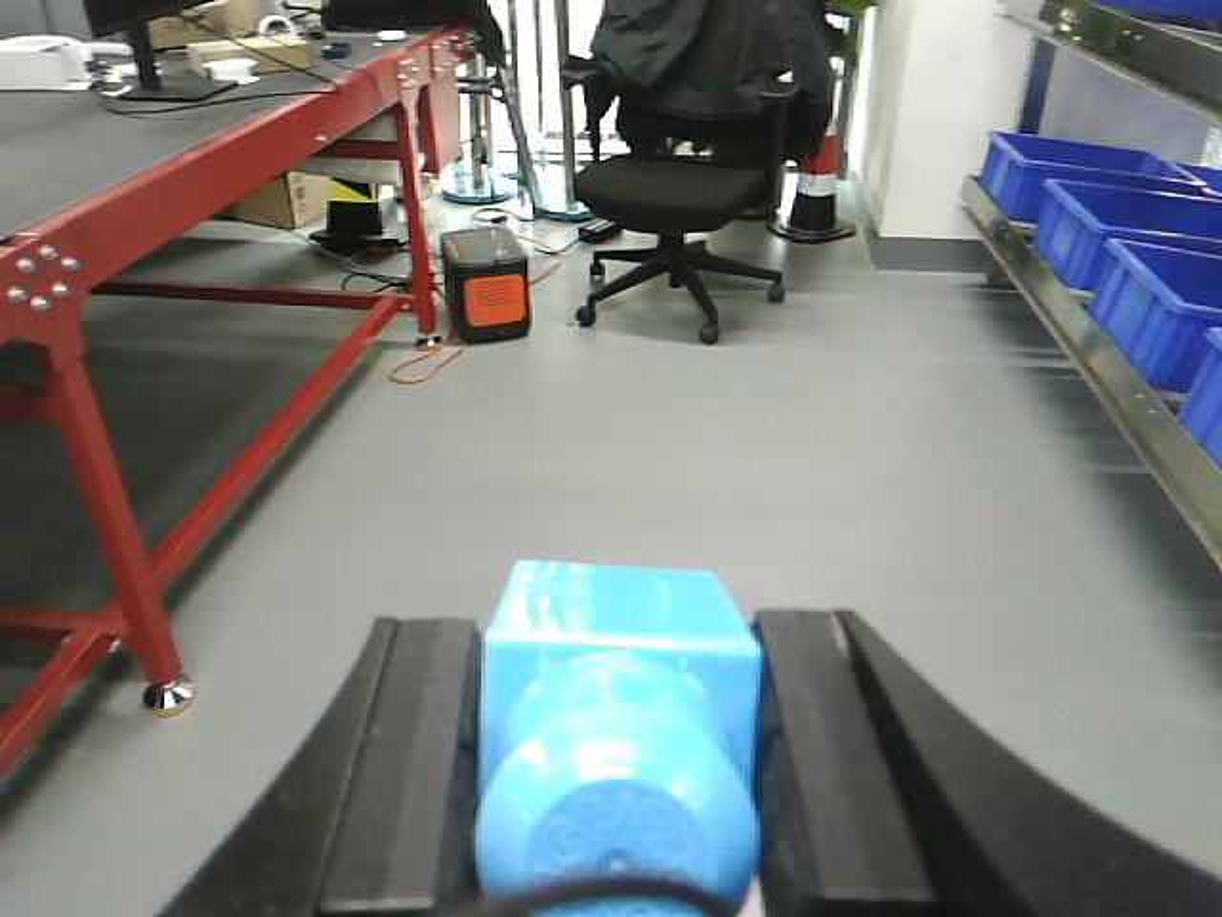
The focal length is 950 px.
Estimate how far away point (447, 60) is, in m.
2.64
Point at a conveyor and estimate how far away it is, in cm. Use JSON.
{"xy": [1114, 367], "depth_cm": 179.4}
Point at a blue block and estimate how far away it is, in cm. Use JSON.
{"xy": [611, 767], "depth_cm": 8.3}
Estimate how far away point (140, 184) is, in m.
1.38
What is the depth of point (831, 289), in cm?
301.7
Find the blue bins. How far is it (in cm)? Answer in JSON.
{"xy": [1127, 251], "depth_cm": 184.9}
